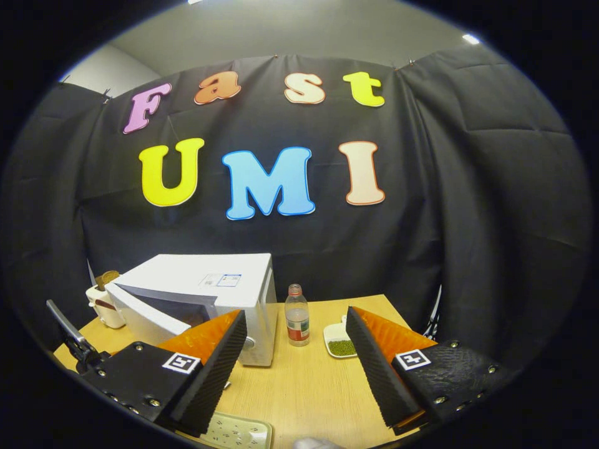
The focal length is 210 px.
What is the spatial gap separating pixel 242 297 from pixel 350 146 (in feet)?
2.330

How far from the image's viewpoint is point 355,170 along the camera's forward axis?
0.726m

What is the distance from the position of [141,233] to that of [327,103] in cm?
103.5

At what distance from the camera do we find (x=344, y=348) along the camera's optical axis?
0.403 meters

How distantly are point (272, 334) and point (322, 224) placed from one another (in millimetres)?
461

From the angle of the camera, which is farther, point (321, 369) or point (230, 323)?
point (321, 369)

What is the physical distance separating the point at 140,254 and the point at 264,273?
0.669 meters

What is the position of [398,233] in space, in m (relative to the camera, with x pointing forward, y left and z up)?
(0.733, -0.398, -0.039)

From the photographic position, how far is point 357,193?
2.391ft

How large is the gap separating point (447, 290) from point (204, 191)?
106.7 cm

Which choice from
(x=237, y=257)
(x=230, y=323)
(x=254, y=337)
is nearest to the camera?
(x=230, y=323)

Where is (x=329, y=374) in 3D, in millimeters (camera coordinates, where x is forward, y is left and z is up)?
(325, -71, -383)

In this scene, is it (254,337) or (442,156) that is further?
(442,156)

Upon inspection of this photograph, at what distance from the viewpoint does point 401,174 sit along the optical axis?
73.3 cm

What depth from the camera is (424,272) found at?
70.3cm

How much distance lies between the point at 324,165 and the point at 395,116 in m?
0.477

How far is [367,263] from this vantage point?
2.424 feet

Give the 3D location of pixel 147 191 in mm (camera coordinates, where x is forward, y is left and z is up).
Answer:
(667, 652, 169)

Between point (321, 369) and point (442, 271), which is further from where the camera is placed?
point (442, 271)

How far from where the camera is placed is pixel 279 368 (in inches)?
13.77

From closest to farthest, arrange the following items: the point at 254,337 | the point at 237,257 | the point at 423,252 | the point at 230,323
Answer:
1. the point at 230,323
2. the point at 254,337
3. the point at 237,257
4. the point at 423,252

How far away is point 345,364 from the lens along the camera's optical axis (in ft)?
1.157

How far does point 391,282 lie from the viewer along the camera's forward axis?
740mm
